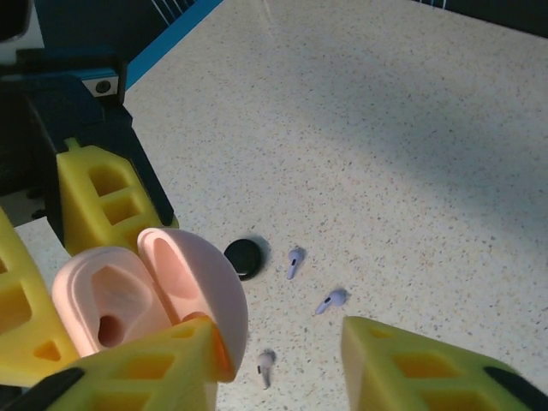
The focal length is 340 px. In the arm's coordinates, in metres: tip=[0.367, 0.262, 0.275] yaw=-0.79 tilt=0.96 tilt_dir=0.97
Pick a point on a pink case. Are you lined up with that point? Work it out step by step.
Pink case: pixel (115, 295)
Spot straight below the gripper: (354, 365)
Error right in the picture ≈ -0.039 m
Error up in the picture ≈ 0.009 m
Picture right, in the arm's axes = (cos(yaw), sin(yaw)) = (cos(-0.79), sin(-0.79)) = (0.704, -0.710)
Picture up, in the arm's axes = (-sin(yaw), cos(yaw)) = (0.710, 0.704)
Move = error right * picture right + error up * picture up = -0.039 * (0.704, -0.710) + 0.009 * (0.710, 0.704) = (-0.021, 0.034) m
Target = tip + move = (0.367, 0.262) + (-0.021, 0.034) = (0.346, 0.296) m
Distance to move = sqrt((-0.021)^2 + 0.034^2) = 0.040 m
Lined up (within 0.02 m)? 0.040 >= 0.02, so no
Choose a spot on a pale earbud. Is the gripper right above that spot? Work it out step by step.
Pale earbud: pixel (295, 254)
Spot straight below the gripper: (354, 365)
Error right in the picture ≈ -0.050 m
Error up in the picture ≈ 0.113 m
Picture right, in the arm's axes = (cos(yaw), sin(yaw)) = (cos(-0.79), sin(-0.79)) = (0.704, -0.710)
Picture up, in the arm's axes = (-sin(yaw), cos(yaw)) = (0.710, 0.704)
Move = error right * picture right + error up * picture up = -0.050 * (0.704, -0.710) + 0.113 * (0.710, 0.704) = (0.045, 0.115) m
Target = tip + move = (0.367, 0.262) + (0.045, 0.115) = (0.412, 0.377) m
Distance to move = sqrt(0.045^2 + 0.115^2) = 0.123 m
Lined up (within 0.02 m)? 0.123 >= 0.02, so no
